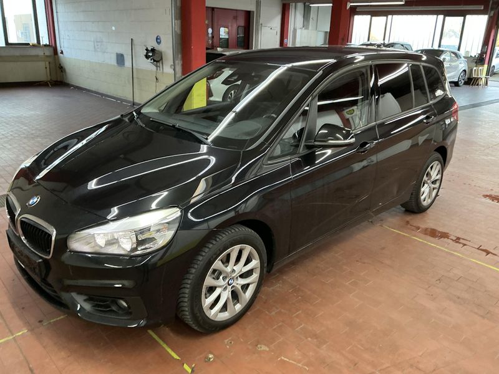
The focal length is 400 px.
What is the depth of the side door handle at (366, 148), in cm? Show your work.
Opposite edges: (358, 152), (375, 141)
True size ≈ 15.2 cm
Size in pixels = sqrt((375 - 358)^2 + (152 - 141)^2) = 20 px
Distance from the camera = focal length * true size / size in pixels = 400 * 15.2 / 20 = 304.0 cm
